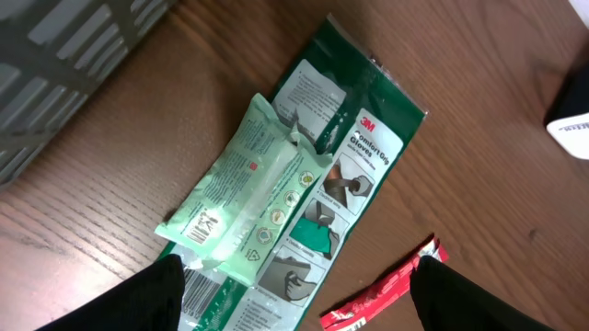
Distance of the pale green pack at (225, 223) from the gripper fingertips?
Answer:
13.3 centimetres.
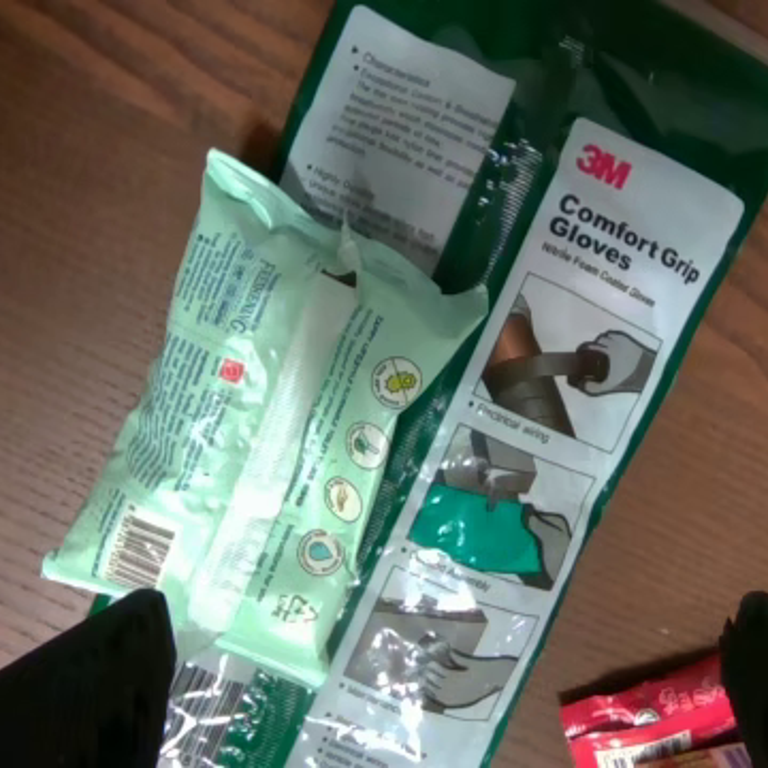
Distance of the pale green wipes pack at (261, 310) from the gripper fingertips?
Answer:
10.2 centimetres.
